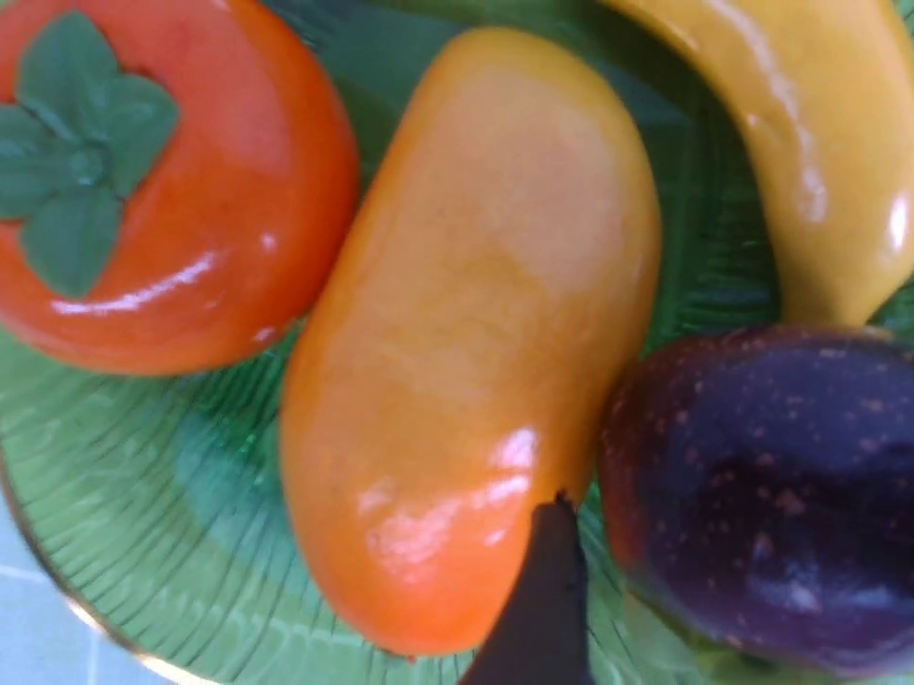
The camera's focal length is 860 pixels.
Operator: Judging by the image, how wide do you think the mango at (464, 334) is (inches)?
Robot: 2.0
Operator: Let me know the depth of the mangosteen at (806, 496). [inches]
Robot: 4.2
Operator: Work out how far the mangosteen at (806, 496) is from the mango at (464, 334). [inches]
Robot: 2.3
